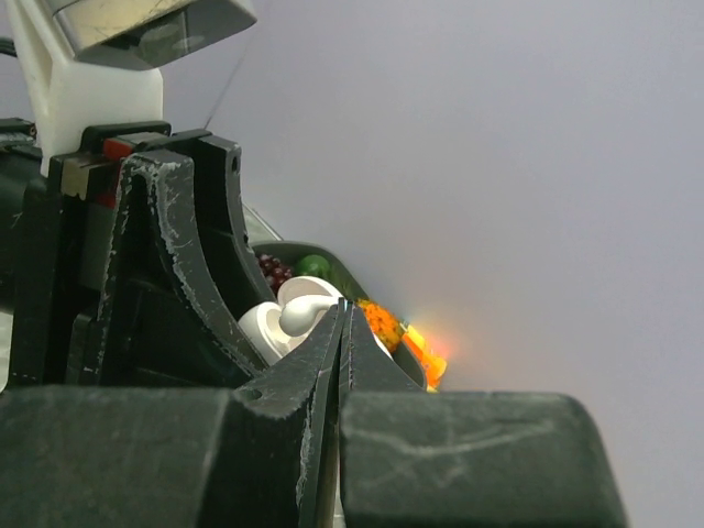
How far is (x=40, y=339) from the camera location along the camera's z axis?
0.126 meters

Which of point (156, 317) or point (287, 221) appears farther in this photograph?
point (287, 221)

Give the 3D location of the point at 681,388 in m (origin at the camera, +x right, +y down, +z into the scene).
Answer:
(0.501, 0.198, 0.666)

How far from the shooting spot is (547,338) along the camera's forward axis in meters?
0.746

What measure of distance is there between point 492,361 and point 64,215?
78.2cm

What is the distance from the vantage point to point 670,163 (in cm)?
61.7

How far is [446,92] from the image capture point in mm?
728

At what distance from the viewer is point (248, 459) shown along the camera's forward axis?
0.134 ft

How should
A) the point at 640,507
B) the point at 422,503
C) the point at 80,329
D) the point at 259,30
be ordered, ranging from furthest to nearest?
the point at 259,30 > the point at 640,507 > the point at 80,329 > the point at 422,503

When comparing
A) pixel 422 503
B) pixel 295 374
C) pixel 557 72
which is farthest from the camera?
pixel 557 72

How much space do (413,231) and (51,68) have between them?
726 mm

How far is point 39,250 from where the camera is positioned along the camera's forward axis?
0.118 m

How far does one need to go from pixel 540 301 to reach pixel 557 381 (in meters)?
0.145

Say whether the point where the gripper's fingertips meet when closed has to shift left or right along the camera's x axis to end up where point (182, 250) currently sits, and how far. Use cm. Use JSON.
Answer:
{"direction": "left", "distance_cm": 4.7}

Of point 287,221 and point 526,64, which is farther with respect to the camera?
point 287,221

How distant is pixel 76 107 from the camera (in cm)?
11.3

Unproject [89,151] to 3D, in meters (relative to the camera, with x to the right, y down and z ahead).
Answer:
(-0.075, -0.031, 0.119)

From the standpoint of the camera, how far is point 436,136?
753 millimetres

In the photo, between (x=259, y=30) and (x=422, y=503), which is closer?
(x=422, y=503)

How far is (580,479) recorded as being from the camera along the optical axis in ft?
0.097

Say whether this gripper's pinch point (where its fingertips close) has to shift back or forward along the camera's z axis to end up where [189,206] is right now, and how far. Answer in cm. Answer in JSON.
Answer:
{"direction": "back", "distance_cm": 2.0}

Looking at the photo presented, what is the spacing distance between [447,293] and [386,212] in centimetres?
18.9

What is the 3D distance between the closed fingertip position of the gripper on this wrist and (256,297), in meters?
0.045

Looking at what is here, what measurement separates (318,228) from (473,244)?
1.037 feet

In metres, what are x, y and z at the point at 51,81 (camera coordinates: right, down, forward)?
(-0.077, -0.045, 0.107)

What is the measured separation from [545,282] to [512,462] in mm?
761

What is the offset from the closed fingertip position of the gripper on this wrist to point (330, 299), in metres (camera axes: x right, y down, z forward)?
(-0.005, -0.005, 0.007)
